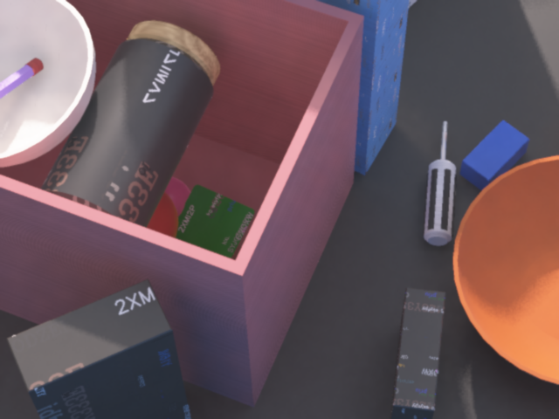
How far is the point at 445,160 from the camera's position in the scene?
109.3 centimetres

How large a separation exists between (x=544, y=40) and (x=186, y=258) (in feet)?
1.511

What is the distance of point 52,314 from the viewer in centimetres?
102.2

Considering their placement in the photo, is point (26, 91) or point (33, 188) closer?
point (33, 188)

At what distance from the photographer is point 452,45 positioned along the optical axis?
116.7cm

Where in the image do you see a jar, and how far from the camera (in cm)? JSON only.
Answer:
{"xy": [137, 123], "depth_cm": 92.2}

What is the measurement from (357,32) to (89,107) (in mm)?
184

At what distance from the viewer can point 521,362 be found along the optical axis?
1.001 metres

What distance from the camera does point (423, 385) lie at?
954mm

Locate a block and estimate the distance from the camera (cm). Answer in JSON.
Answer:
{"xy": [494, 155], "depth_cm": 109.2}

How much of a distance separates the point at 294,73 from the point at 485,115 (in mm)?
212

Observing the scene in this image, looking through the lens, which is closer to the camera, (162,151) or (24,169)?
(162,151)

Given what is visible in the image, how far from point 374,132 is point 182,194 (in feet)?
0.498

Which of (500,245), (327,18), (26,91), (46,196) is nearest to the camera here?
(46,196)

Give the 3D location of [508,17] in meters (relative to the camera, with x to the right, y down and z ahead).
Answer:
(0.191, -0.160, 1.179)

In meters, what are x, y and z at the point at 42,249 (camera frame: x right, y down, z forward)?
(-0.154, 0.026, 0.918)

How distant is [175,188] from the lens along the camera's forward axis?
1057 millimetres

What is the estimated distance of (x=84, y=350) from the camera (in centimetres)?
84.4

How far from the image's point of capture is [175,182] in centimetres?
106.2
